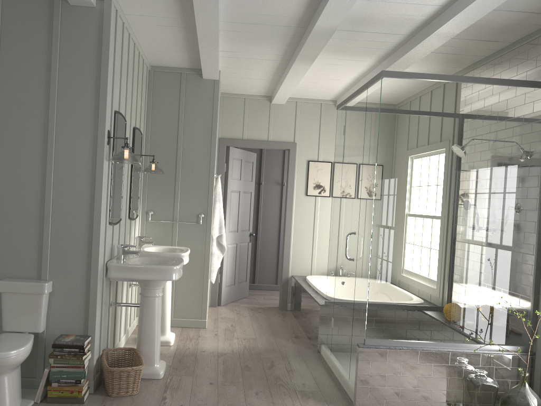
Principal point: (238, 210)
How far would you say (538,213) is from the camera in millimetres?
3284

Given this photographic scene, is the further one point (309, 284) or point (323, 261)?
point (323, 261)

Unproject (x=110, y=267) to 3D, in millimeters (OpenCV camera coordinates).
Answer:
(-934, 421, 3428)

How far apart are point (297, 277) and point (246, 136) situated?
194 centimetres

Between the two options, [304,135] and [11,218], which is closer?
[11,218]

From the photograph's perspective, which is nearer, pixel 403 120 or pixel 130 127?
pixel 403 120

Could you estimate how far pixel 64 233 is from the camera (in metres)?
3.25

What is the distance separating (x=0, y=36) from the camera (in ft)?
10.5

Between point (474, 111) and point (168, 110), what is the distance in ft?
9.79

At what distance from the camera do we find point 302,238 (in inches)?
241

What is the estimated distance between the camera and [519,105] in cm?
326

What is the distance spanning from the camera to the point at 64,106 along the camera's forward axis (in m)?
3.22

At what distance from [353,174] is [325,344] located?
1.68 meters

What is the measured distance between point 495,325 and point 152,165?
3.28m

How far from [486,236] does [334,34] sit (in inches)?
75.6

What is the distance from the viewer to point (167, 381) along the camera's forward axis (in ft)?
11.7

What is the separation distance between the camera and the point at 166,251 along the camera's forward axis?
4709 mm

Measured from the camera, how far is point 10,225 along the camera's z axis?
3.23m

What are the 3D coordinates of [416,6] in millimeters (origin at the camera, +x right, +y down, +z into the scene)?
(1200, -1369, 3139)

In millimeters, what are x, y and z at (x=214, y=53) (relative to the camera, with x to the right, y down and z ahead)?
(-205, -1376, 4090)

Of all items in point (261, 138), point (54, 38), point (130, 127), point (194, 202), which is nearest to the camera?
point (54, 38)

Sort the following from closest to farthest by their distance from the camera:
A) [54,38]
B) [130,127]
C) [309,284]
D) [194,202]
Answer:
[54,38], [130,127], [194,202], [309,284]

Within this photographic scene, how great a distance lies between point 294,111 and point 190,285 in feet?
8.68
